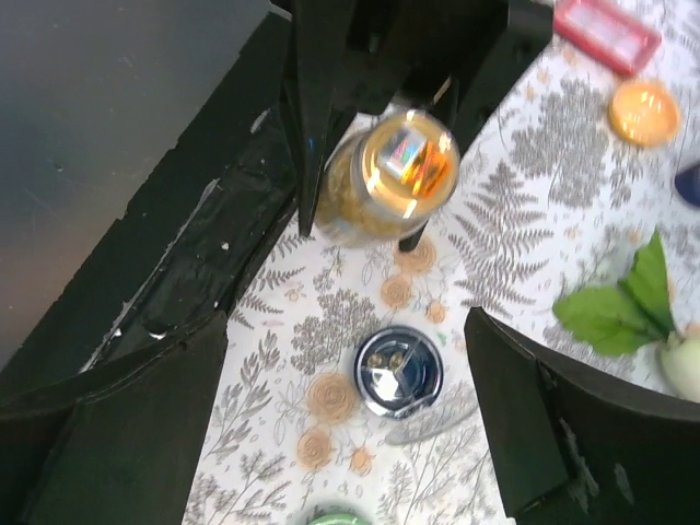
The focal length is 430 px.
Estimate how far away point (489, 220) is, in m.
0.41
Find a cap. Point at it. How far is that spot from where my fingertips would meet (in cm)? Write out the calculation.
Where the fingertips would meet: at (346, 322), depth ≈ 14.9 cm
Cap: at (399, 372), depth ≈ 35.6 cm
Ahead = object depth − fingertip depth = 35.6 − 14.9 = 20.7 cm
Right of the fingertips ≈ 4.2 cm
Down from the fingertips ≈ 6.8 cm
Total distance = √(ahead² + right² + down²) = √(20.7² + 4.2² + 6.8²) = 22.2 cm
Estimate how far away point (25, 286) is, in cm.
35.4
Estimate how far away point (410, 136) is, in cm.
15.8
